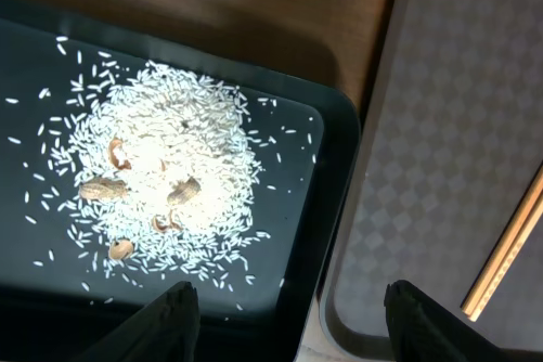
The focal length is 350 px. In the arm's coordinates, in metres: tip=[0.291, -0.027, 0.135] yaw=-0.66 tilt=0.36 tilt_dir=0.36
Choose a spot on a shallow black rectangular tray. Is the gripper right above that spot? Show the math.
Shallow black rectangular tray: pixel (11, 322)
Where the gripper would land: (247, 194)
Error right in the picture ≈ -0.143 m
Error up in the picture ≈ -0.073 m
Picture right, in the arm's axes = (cos(yaw), sin(yaw)) = (cos(-0.66), sin(-0.66)) = (0.790, -0.613)
Picture up, in the arm's axes = (-sin(yaw), cos(yaw)) = (0.613, 0.790)
Move = error right × picture right + error up × picture up = -0.143 × (0.790, -0.613) + (-0.073) × (0.613, 0.790) = (-0.158, 0.030) m
Target = tip + move = (0.291, -0.027) + (-0.158, 0.030) = (0.133, 0.003) m
Distance to move = √((-0.158)² + 0.030²) = 0.161 m
Lined up (within 0.02 m)? 0.161 ≥ 0.02, so no
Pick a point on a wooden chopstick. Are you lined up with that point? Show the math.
Wooden chopstick: pixel (483, 289)
Where the gripper would land: (247, 194)
Error right in the picture ≈ 0.185 m
Error up in the picture ≈ -0.083 m
Picture right, in the arm's axes = (cos(yaw), sin(yaw)) = (cos(-0.66), sin(-0.66)) = (0.790, -0.613)
Picture up, in the arm's axes = (-sin(yaw), cos(yaw)) = (0.613, 0.790)
Move = error right × picture right + error up × picture up = 0.185 × (0.790, -0.613) + (-0.083) × (0.613, 0.790) = (0.095, -0.179) m
Target = tip + move = (0.291, -0.027) + (0.095, -0.179) = (0.386, -0.206) m
Distance to move = √(0.095² + (-0.179)²) = 0.203 m
Lined up (within 0.02 m)? 0.203 ≥ 0.02, so no
